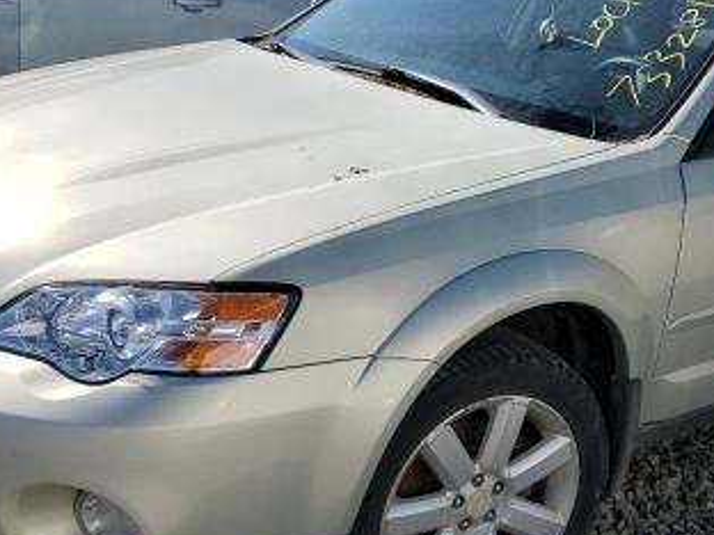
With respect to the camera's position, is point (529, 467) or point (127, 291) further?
point (529, 467)

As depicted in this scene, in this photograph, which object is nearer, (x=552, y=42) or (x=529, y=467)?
(x=529, y=467)

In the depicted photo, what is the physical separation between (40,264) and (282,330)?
0.51 metres

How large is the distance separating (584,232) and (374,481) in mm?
765

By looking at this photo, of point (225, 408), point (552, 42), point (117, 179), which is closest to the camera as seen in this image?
point (225, 408)

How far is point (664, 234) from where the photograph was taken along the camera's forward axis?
310 centimetres

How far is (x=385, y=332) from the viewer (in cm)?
259

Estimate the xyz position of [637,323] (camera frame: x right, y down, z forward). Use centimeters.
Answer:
(68, 14, 309)

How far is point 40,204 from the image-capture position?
109 inches

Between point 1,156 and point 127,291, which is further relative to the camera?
point 1,156

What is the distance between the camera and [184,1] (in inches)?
245

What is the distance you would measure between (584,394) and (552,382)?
13cm

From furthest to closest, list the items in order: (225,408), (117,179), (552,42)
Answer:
1. (552,42)
2. (117,179)
3. (225,408)

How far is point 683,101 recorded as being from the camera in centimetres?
326

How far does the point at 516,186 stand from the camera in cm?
288

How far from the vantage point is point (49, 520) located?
255 cm

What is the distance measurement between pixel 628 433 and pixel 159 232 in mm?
1322

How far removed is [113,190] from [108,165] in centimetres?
16

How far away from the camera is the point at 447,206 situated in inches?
109

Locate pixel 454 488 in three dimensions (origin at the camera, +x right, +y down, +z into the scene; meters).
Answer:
(0.22, 0.49, 2.85)

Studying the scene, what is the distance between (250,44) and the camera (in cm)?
415

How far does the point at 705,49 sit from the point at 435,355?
132 centimetres

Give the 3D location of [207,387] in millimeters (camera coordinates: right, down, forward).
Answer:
(-279, 225, 2436)
